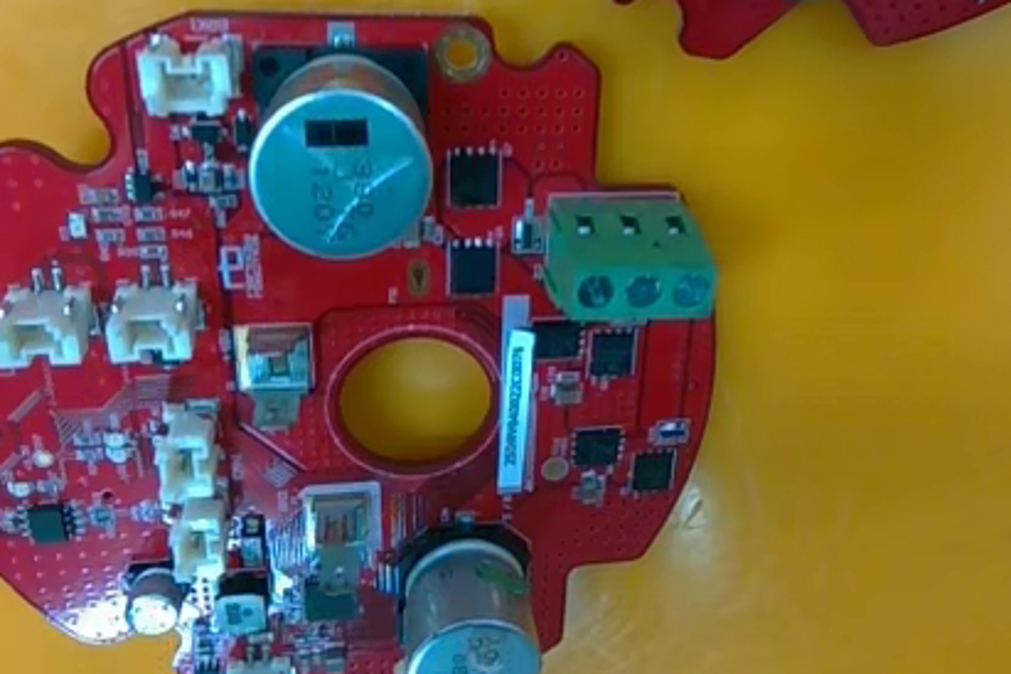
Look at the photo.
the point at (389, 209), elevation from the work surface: 2 centimetres.
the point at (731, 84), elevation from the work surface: 0 centimetres.
